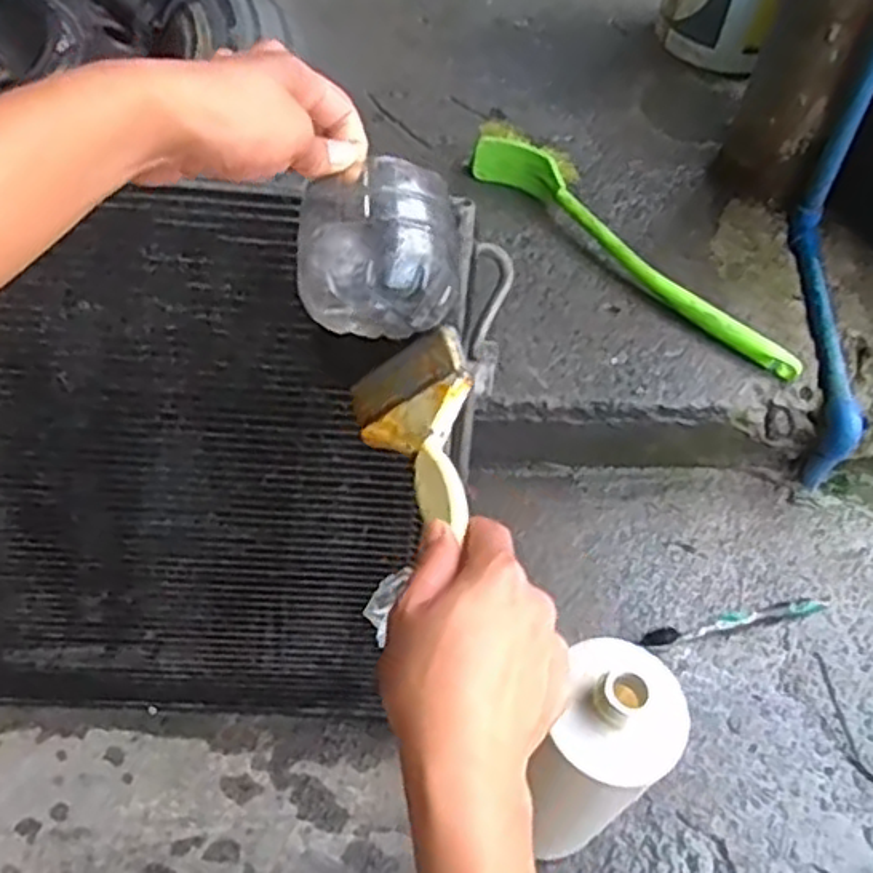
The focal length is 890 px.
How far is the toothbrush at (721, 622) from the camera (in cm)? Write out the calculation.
Edges: (637, 643), (827, 603)
True size across the view ≈ 15.8 cm
Size in the image = √((827 - 637)² + (643 - 603)²) = 194 px
Distance = focal length × true size / size in the image = 890 × 15.8 / 194 = 72.5 cm
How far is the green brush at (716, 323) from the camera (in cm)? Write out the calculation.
Edges: (475, 146), (802, 365)
True size across the view ≈ 36.8 cm
Size in the image = √((802 - 475)² + (365 - 146)²) = 394 px
Distance = focal length × true size / size in the image = 890 × 36.8 / 394 = 83.1 cm
